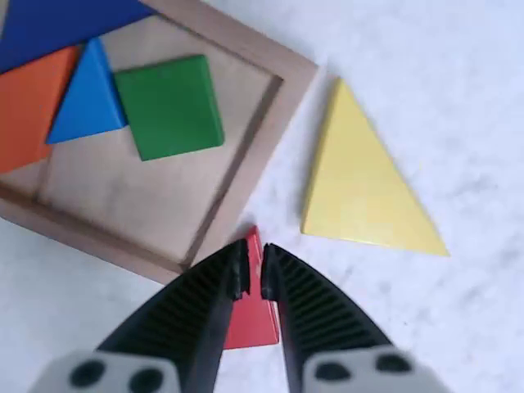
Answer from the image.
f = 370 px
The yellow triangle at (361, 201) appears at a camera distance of 158 millimeters.
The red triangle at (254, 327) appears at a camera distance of 190 millimeters.
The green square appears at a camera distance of 141 millimeters.
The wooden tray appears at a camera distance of 171 millimeters.
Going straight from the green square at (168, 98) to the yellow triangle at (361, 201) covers 89 millimeters.
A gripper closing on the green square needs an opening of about 35 millimeters.
